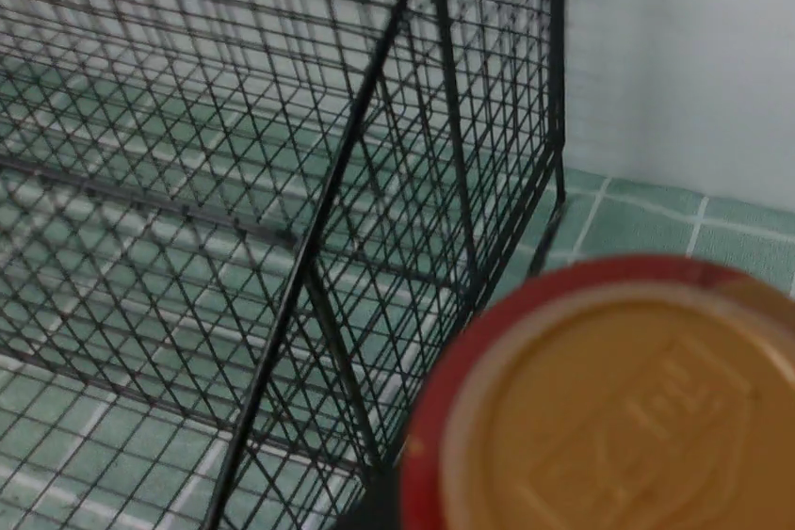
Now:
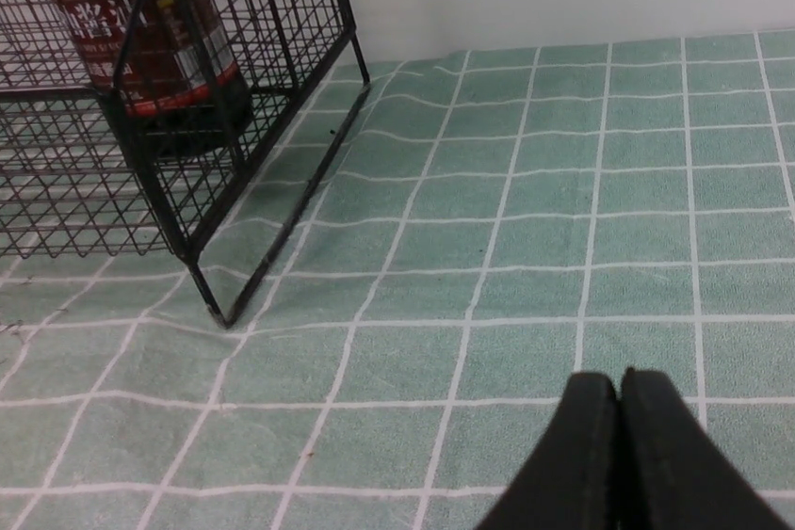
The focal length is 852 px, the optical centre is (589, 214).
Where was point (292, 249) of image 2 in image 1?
out of view
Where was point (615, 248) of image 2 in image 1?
out of view
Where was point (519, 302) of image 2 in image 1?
out of view
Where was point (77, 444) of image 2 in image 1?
out of view
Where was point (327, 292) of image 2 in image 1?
out of view
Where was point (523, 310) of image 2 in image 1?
out of view
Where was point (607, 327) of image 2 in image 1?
out of view
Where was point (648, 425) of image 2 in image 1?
on the gripper
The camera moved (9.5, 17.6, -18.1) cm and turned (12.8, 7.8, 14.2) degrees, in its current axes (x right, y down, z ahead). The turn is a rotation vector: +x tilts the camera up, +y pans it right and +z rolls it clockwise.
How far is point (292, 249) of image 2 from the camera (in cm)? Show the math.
Match in image 1: out of view, so can't triangulate
Depth by eye ≈ 42.6 cm
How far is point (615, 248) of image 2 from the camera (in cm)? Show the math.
Match in image 1: out of view, so can't triangulate
Depth by eye ≈ 39.6 cm
